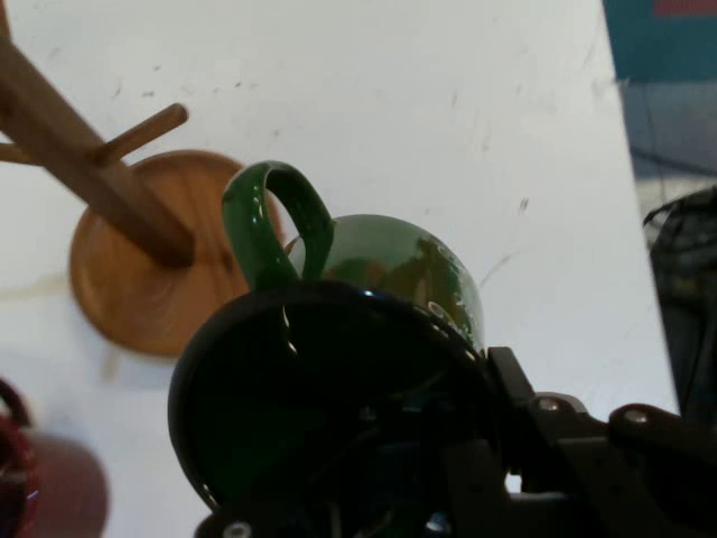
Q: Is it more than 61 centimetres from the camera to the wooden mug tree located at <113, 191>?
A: nope
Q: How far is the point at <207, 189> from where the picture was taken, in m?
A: ~0.477 metres
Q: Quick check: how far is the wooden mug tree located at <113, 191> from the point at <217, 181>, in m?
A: ~0.133 metres
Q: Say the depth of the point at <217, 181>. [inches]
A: ~18.8 inches
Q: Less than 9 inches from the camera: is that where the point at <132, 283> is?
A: nope
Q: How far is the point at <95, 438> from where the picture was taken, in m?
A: ~0.435 metres
